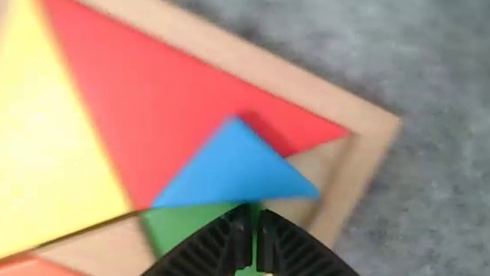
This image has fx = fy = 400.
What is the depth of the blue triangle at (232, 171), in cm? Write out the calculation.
Physical span ≈ 2.6 cm
Opposite edges: (229, 120), (235, 201)
Span in the image = sqrt((235 - 229)^2 + (201 - 120)^2) = 81 px
Distance = focal length * physical span / span in the image = 400 * 2.6 / 81 = 12.8 cm
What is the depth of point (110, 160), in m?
0.123
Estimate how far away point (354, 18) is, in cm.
12.5
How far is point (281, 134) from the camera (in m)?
0.124
